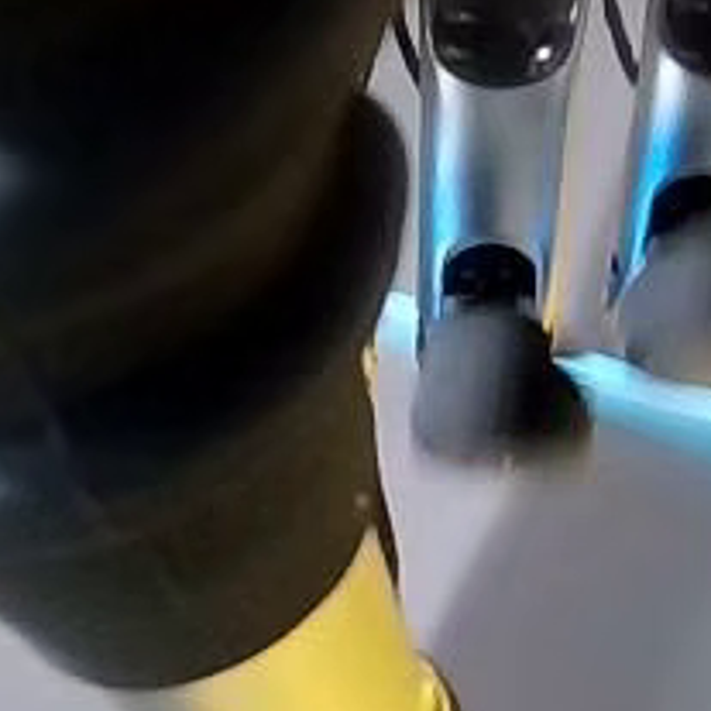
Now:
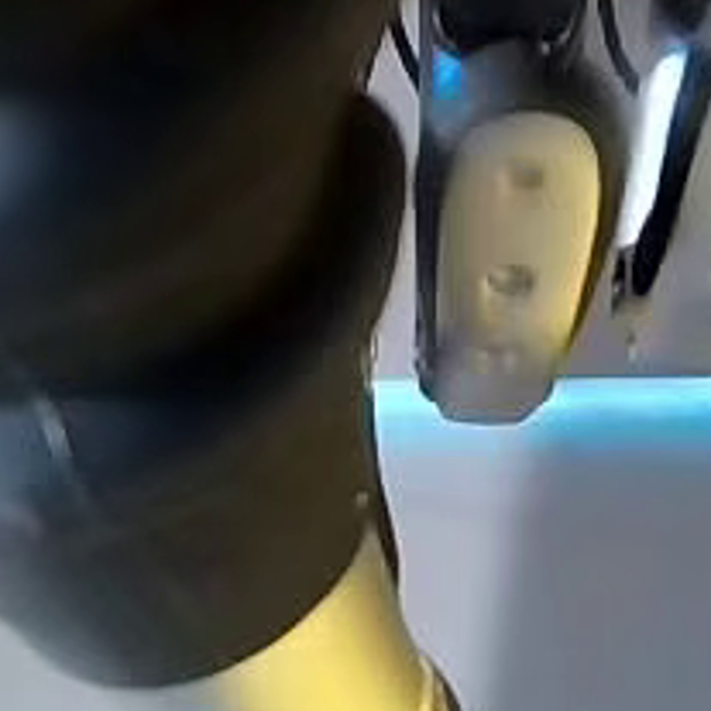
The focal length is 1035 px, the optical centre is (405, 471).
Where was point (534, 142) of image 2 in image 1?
moved
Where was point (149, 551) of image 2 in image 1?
on the gripper
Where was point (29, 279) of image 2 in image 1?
on the gripper
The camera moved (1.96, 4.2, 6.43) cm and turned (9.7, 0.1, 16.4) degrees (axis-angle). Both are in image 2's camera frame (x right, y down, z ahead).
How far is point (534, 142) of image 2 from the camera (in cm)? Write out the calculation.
Same point in image 1: it moved, so can't triangulate
Depth by eye ≈ 10.8 cm
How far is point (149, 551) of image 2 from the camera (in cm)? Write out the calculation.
Same point in image 1: it moves with the camera, so can't triangulate
Depth by eye ≈ 8.1 cm
